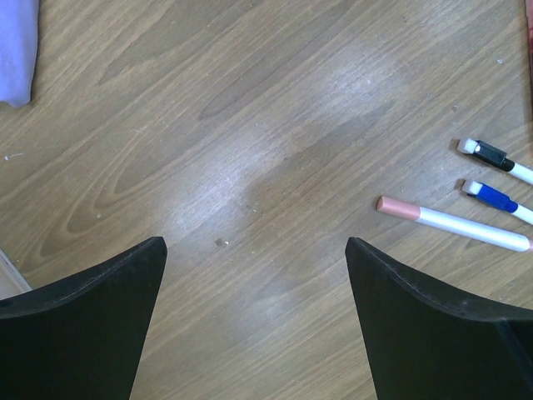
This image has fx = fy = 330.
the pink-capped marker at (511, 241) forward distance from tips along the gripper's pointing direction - 5.6 cm
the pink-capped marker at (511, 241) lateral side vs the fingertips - right
